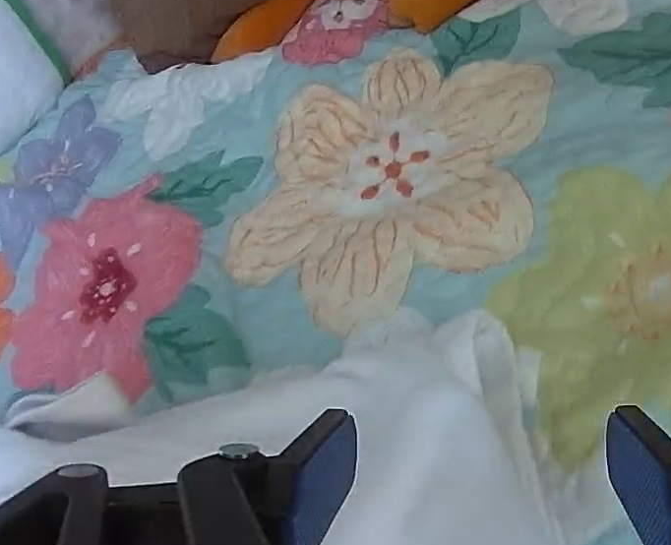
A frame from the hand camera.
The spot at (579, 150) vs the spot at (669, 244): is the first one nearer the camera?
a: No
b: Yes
a: No
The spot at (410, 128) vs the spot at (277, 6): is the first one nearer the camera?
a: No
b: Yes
b: Yes
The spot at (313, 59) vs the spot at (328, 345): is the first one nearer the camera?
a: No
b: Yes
a: No
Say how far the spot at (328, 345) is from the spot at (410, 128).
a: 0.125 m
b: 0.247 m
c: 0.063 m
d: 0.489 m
a: 0.125 m
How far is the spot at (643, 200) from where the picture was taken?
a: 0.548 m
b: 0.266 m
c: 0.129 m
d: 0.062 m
b: 0.266 m
